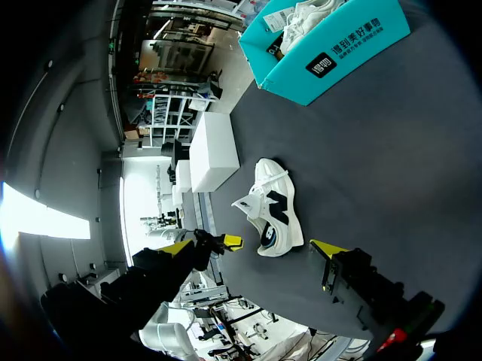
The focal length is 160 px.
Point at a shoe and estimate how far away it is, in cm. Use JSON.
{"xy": [268, 208], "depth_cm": 39.9}
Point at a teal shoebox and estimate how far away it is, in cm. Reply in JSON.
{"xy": [303, 80], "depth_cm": 27.4}
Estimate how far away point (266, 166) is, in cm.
44.0
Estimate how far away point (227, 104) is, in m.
2.650
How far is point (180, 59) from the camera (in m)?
3.527
